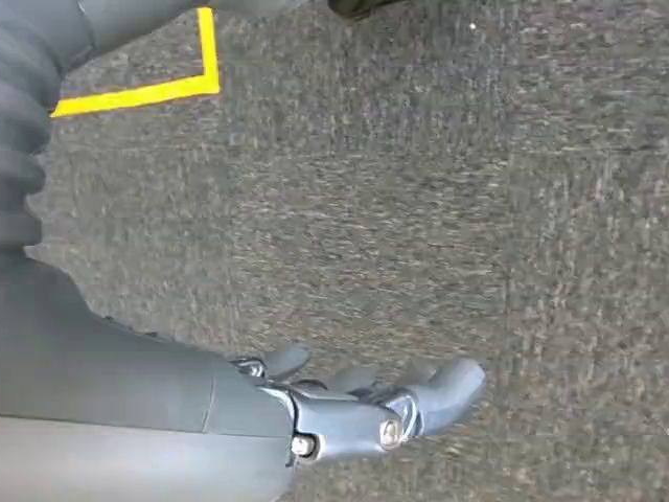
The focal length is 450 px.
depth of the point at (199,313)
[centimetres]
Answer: About 70.0 centimetres from the camera.
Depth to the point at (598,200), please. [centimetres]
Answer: The depth is 40.2 centimetres.
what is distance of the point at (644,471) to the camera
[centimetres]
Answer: The point at (644,471) sits about 42.3 centimetres away.
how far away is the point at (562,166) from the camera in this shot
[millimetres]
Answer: The depth is 411 millimetres.
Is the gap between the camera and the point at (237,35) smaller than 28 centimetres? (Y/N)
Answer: N
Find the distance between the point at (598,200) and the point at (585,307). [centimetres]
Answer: Roughly 10.3 centimetres.
